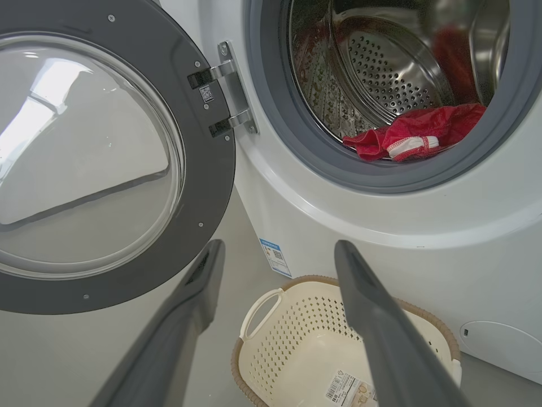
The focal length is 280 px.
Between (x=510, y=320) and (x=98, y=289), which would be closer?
(x=510, y=320)

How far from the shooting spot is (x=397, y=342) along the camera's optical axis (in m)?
0.06

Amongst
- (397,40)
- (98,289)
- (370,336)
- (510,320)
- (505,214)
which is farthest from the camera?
(397,40)

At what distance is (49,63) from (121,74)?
0.07m

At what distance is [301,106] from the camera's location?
1.419 ft

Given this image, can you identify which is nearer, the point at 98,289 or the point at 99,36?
the point at 99,36

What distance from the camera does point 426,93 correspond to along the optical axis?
0.56 metres

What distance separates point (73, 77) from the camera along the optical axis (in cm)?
30.8

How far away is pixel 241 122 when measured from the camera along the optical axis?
43.8 centimetres

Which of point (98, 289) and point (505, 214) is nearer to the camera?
point (505, 214)

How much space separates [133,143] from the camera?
0.36 meters

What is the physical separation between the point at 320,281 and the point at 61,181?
1.318 ft

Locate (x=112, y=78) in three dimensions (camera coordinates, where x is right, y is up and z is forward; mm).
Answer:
(-191, 151, 325)

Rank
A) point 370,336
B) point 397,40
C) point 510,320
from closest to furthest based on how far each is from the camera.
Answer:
point 370,336
point 510,320
point 397,40

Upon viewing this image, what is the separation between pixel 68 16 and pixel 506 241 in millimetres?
520

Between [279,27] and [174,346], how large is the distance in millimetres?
408

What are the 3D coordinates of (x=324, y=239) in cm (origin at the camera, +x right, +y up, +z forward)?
(9.0, -6.2, 47.0)

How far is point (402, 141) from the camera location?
0.37 meters

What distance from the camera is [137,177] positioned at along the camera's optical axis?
378mm

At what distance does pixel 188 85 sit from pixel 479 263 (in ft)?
1.38

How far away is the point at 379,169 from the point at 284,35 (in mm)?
228

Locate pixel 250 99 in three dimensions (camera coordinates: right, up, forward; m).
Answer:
(-0.032, 0.158, 0.419)

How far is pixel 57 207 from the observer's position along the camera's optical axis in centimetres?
34.1
